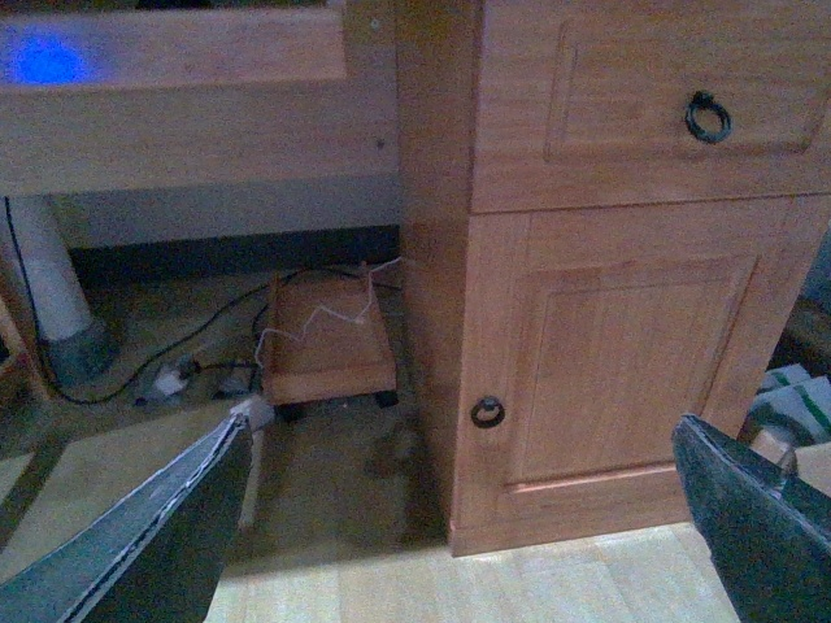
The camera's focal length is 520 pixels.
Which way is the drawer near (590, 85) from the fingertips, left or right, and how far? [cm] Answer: 13.5 cm to the right
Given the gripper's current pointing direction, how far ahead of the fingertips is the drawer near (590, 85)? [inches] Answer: 15.4 in
